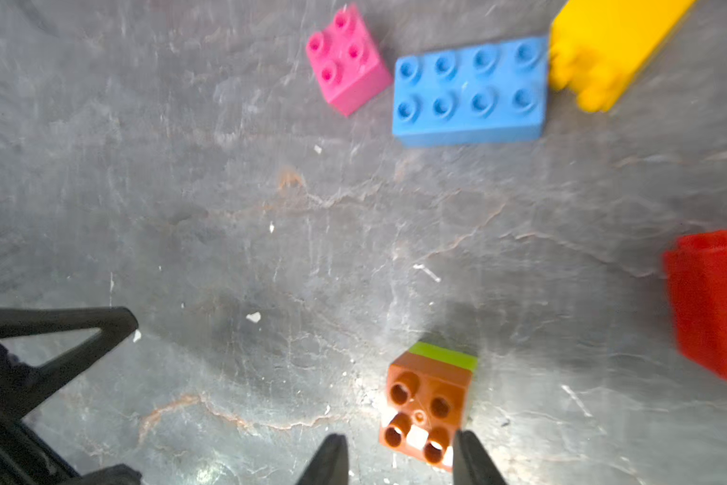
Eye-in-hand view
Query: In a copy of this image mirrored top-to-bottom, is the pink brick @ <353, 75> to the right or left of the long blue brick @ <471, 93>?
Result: left
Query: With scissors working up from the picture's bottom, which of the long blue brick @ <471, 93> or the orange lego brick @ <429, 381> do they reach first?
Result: the orange lego brick
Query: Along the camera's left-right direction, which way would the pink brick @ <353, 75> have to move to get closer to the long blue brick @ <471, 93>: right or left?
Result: right
